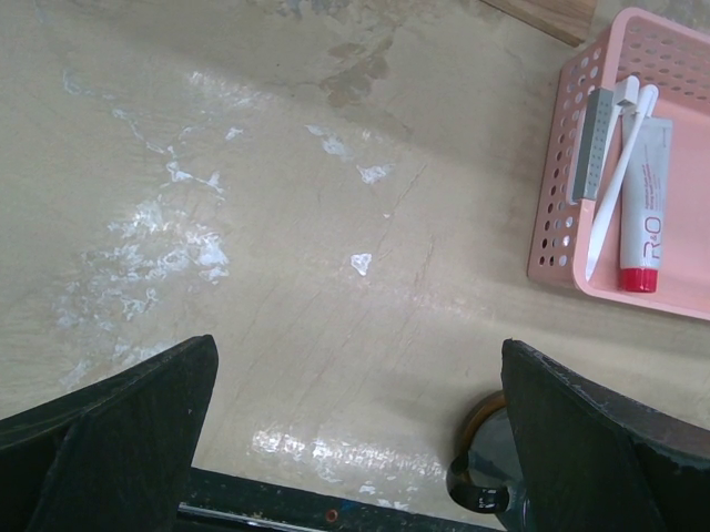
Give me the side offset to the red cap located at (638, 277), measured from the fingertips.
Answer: 0.227 m to the right, more or less.
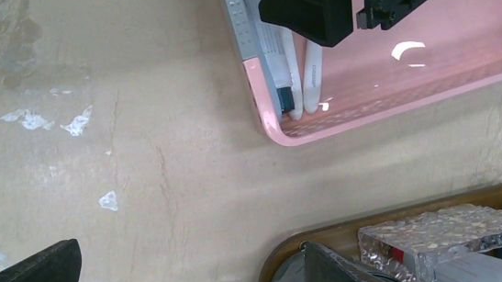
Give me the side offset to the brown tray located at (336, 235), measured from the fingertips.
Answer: 0.116 m to the right, more or less.
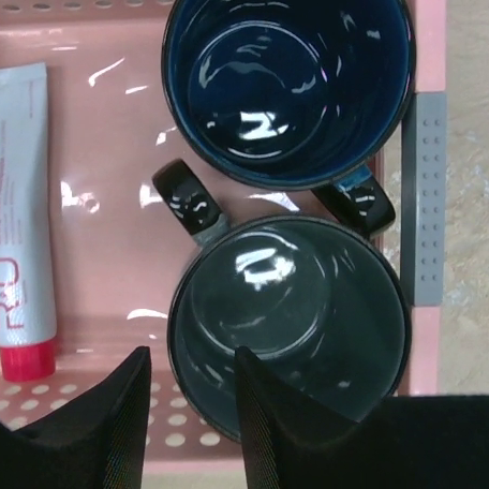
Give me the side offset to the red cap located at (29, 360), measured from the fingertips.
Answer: 0.083 m to the left, more or less.
